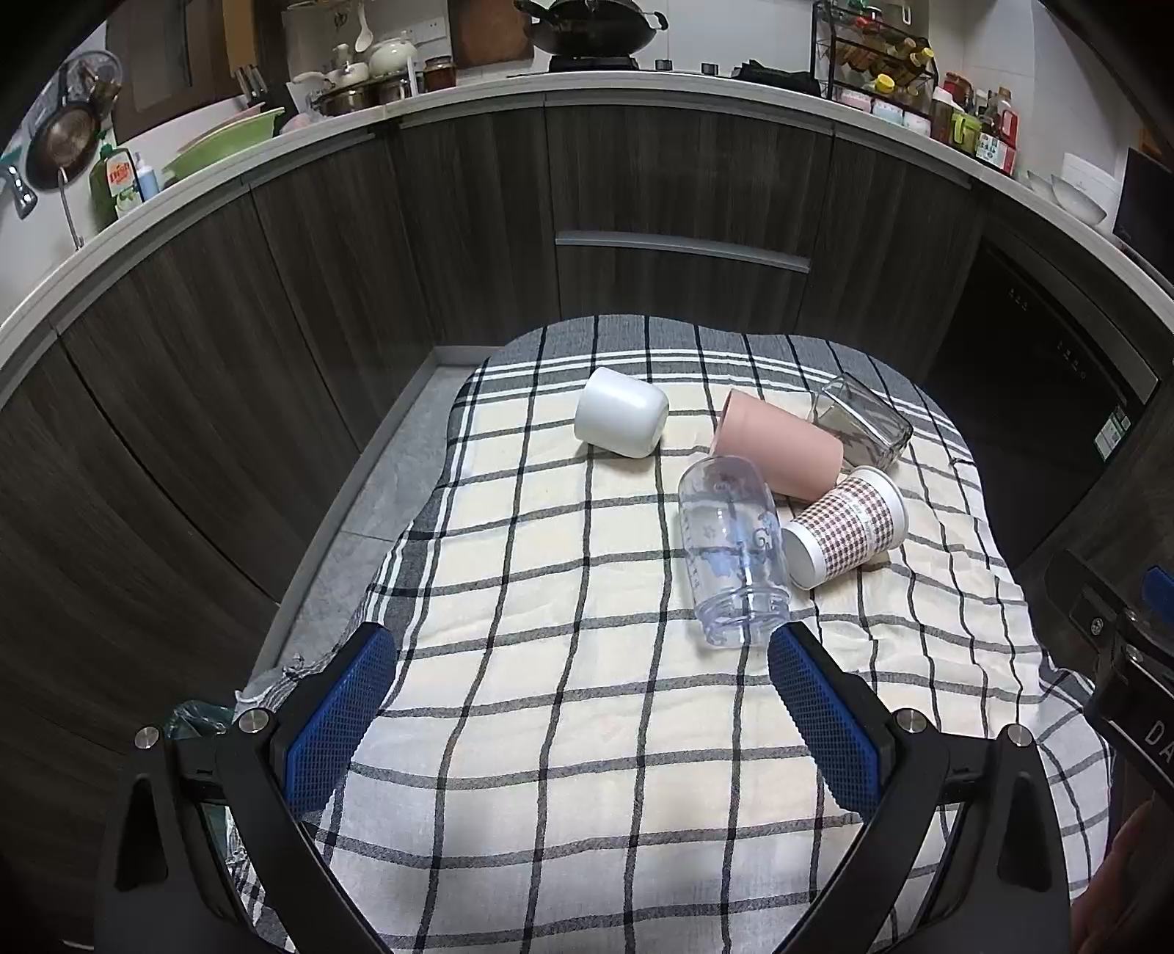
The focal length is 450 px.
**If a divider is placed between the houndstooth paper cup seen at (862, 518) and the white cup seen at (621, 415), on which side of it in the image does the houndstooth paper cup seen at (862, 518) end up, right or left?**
right

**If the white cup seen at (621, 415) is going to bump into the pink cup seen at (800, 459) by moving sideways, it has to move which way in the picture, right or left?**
right

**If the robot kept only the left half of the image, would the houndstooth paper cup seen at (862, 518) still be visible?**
no

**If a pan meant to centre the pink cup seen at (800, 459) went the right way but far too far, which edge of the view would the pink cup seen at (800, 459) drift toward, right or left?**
left

